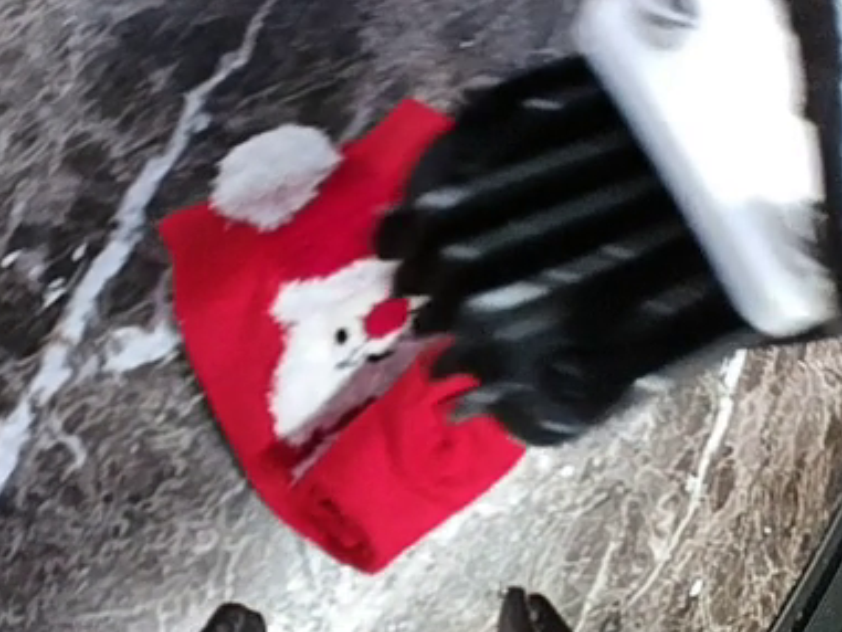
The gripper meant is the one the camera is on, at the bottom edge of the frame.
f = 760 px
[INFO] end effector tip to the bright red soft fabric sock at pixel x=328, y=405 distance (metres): 0.07
